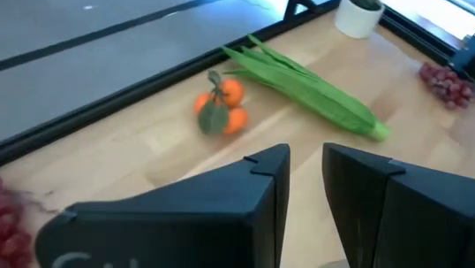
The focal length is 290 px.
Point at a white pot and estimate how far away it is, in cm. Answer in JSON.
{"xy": [357, 19], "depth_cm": 63.9}
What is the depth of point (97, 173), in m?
0.362
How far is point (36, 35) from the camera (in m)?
1.527
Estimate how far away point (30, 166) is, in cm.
35.0
